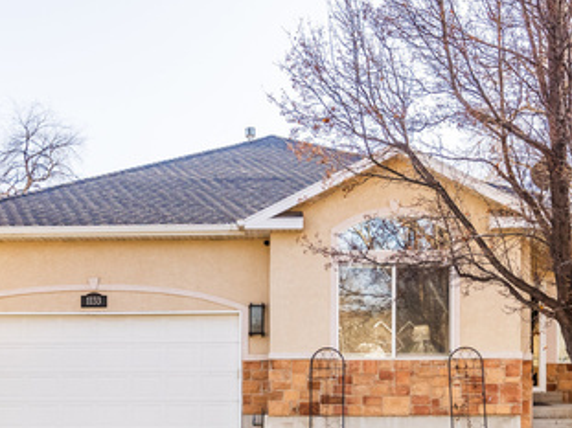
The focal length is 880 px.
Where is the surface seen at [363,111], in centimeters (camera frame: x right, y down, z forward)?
(75, -101, 881)

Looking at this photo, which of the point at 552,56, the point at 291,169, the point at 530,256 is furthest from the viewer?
the point at 291,169

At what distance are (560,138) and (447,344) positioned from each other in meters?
4.65

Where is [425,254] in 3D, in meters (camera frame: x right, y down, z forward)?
(1.50, 0.44, 9.63)

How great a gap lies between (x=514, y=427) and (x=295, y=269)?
12.0 ft

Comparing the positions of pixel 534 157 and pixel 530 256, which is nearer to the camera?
pixel 534 157

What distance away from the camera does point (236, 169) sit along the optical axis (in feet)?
53.7

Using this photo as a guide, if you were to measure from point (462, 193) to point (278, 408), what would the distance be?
389 centimetres

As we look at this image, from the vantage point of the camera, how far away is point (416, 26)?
873 centimetres

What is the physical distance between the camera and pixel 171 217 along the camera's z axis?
42.7ft

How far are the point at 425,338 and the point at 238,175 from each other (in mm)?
5150

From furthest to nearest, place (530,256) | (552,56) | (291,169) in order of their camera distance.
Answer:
(291,169) → (530,256) → (552,56)

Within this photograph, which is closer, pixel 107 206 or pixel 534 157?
pixel 534 157

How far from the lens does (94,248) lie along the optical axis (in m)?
13.0

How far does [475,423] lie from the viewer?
476 inches

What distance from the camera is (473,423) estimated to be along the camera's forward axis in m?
12.1

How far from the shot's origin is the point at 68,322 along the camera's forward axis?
42.5ft

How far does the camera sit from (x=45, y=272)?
13.0 m

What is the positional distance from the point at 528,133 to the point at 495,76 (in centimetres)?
64

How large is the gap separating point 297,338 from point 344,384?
900 mm

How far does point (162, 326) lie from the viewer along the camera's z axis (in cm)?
1296

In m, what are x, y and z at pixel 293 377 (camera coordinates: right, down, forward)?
(0.10, 2.25, 12.09)

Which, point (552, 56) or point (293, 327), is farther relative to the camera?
point (293, 327)
